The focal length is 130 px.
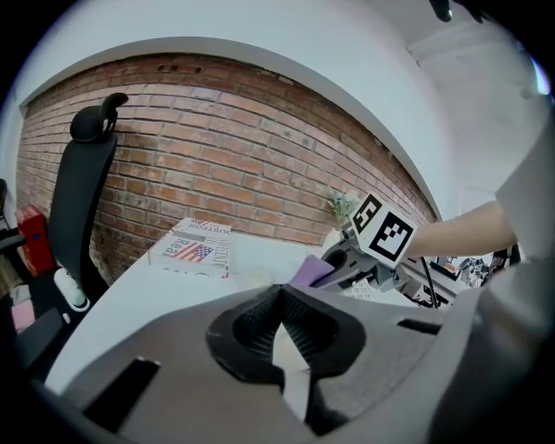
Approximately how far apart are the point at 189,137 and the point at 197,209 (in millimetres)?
277

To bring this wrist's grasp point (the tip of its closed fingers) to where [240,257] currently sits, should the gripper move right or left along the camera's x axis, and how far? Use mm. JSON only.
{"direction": "left", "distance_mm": 118}

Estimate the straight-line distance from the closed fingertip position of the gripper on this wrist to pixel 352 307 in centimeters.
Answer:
5.8

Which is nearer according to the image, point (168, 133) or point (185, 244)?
point (185, 244)

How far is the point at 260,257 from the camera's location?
39.6 centimetres

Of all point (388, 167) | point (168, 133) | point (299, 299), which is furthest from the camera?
point (388, 167)

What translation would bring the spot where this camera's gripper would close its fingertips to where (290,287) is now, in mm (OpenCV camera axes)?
(2, 1, -9)

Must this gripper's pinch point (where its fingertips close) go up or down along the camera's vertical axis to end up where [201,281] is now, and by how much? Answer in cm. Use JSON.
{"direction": "down", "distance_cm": 6.7}

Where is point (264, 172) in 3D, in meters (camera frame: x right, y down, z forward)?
(-0.058, -0.194, 0.496)

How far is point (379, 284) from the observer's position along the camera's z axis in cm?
15.4

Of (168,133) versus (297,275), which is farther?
(168,133)

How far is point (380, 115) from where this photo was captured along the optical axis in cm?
41.5

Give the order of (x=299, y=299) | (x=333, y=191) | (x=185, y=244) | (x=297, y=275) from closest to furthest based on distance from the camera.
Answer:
(x=299, y=299) → (x=297, y=275) → (x=185, y=244) → (x=333, y=191)

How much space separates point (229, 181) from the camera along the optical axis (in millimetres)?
470

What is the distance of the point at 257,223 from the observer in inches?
21.40

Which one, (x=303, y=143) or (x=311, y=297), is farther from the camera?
(x=303, y=143)

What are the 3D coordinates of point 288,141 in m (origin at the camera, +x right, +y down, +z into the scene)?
(0.040, -0.326, 0.488)

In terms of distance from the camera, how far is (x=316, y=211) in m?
0.609

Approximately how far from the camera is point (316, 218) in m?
0.622

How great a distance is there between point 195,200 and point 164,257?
304mm

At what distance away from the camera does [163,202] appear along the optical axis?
1.353 ft

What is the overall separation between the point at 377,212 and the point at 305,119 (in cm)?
54.7

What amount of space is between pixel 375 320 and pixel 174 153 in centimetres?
62.8

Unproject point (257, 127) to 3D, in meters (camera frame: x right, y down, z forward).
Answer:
(-0.083, -0.362, 0.441)

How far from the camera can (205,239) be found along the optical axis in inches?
12.60

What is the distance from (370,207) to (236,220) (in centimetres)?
46.5

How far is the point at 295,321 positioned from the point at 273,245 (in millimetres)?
438
